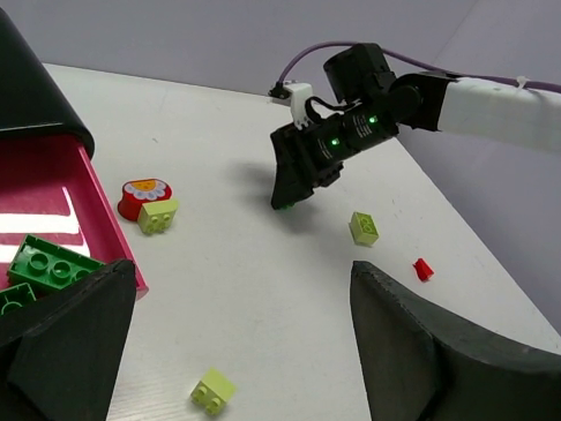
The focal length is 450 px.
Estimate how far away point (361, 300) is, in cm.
13.1
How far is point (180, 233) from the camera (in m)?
0.572
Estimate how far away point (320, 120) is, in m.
0.607
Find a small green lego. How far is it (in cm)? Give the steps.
Position in the image: (212, 392)
Edge pixels: (202, 405), (225, 377)
Size in pixels = √((225 - 202)² + (405 - 377)²) = 36 px
True size ≈ 3.4 cm
Depth = focal length · true size / size in pixels = 450 · 3.4 / 36 = 42.5 cm
